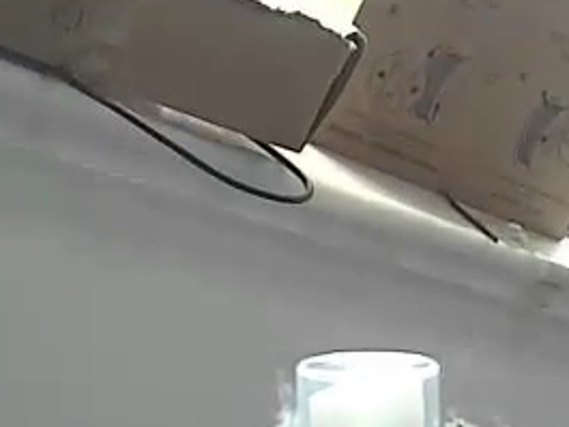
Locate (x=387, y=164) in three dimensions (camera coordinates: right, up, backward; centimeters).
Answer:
(5.1, 2.5, -48.5)

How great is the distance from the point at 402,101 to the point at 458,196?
0.062 m

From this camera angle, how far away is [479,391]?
540 millimetres

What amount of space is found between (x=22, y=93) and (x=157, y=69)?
0.048 m

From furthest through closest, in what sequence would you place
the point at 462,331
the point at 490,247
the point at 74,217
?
the point at 462,331
the point at 490,247
the point at 74,217

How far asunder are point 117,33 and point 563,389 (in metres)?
0.348

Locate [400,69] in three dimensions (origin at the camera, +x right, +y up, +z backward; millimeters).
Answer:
(55, 68, -467)

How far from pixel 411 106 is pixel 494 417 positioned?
0.198 meters

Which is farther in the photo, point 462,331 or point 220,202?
point 462,331

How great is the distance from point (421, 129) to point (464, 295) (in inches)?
3.63

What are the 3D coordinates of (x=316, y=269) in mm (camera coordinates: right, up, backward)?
(15, -27, -469)

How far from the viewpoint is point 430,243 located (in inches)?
17.76

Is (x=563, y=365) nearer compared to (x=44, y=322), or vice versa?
(x=44, y=322)

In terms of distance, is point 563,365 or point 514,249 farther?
point 563,365

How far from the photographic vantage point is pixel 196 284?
17.76 inches

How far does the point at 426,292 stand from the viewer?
497mm

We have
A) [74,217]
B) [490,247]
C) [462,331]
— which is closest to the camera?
[74,217]

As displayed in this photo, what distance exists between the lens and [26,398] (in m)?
0.441

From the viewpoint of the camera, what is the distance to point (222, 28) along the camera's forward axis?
0.369 metres

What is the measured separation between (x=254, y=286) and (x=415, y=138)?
109mm

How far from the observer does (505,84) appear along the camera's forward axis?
1.586 feet

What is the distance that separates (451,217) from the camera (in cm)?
46.6

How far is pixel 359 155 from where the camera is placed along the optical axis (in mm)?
480
